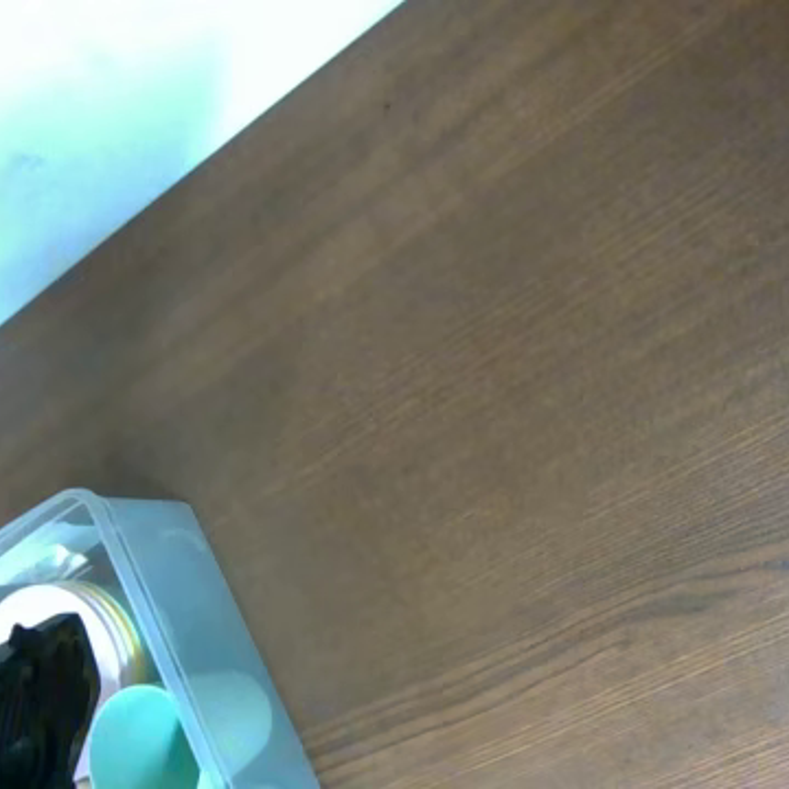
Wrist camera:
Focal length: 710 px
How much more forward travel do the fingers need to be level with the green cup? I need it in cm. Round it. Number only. 21
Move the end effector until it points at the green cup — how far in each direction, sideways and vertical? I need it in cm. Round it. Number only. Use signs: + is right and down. [-17, 28]
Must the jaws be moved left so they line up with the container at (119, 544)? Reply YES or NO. YES
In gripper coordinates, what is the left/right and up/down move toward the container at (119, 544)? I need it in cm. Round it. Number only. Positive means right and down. [-18, 17]
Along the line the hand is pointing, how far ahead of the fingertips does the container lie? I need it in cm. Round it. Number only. 25
